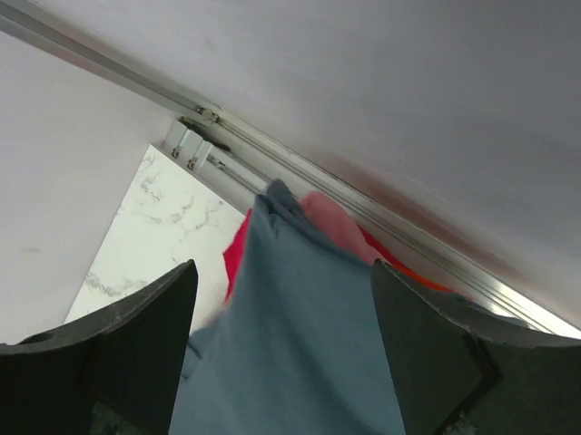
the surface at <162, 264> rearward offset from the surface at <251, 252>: 144 millimetres
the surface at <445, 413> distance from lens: 81 millimetres
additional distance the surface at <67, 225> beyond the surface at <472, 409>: 330 millimetres
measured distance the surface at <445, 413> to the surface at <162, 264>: 373 millimetres
